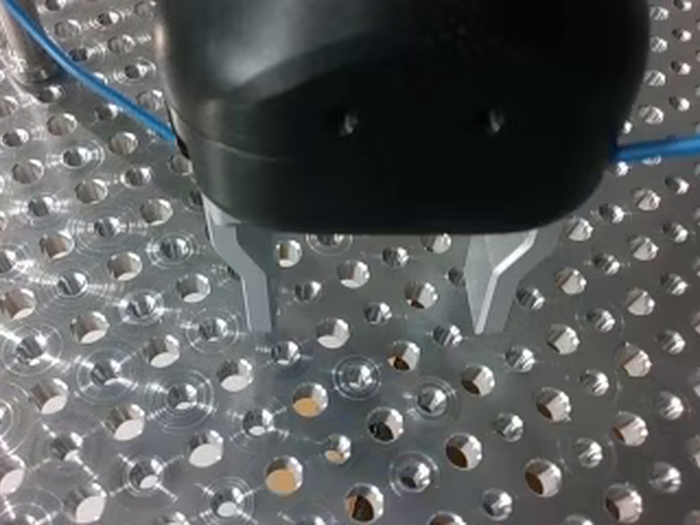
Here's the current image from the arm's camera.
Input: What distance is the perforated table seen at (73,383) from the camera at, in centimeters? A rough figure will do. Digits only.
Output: 16
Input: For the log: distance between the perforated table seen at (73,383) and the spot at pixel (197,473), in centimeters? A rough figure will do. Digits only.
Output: 4
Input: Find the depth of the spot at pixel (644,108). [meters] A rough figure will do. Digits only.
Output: 0.24
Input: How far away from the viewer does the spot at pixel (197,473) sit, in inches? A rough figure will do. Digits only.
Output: 6
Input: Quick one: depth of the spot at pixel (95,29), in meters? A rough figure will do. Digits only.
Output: 0.23
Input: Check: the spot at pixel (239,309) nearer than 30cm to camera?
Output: yes
